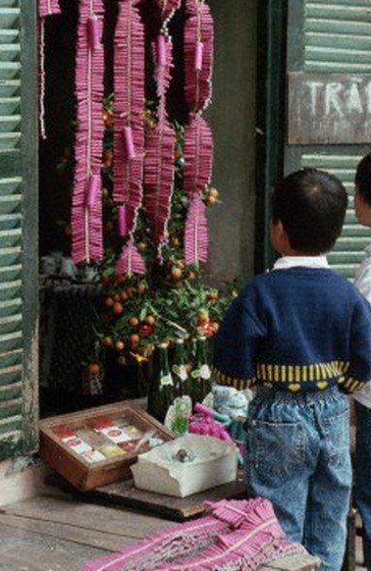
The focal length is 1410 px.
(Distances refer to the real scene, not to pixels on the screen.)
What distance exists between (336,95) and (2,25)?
1724 millimetres

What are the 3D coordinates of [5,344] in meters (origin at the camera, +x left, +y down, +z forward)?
(0.62, 0.21, 4.91)

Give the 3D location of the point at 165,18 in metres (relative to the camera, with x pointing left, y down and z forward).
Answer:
(0.08, -1.05, 5.54)

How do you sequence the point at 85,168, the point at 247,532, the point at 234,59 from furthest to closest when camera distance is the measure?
1. the point at 234,59
2. the point at 85,168
3. the point at 247,532

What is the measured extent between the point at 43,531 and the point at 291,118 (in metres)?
2.07

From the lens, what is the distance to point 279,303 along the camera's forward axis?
4452mm

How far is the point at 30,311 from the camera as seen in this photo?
4992 mm

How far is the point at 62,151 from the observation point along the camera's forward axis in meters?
9.77

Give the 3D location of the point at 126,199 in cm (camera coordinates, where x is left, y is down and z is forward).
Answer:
(23, -33, 549)

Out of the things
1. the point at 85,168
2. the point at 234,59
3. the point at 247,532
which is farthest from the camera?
the point at 234,59

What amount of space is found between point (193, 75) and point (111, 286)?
931 mm

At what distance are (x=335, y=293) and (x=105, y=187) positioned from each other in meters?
1.49

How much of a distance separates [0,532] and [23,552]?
0.25m

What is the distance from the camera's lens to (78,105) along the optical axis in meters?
5.20

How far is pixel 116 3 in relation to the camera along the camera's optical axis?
8.85m

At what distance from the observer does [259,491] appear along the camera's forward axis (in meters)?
4.58

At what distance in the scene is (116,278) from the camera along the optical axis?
578cm

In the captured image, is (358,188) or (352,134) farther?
(352,134)

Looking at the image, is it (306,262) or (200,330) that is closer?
(306,262)

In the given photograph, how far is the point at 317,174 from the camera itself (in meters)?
4.52

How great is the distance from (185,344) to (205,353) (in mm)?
108

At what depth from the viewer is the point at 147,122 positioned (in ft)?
18.5
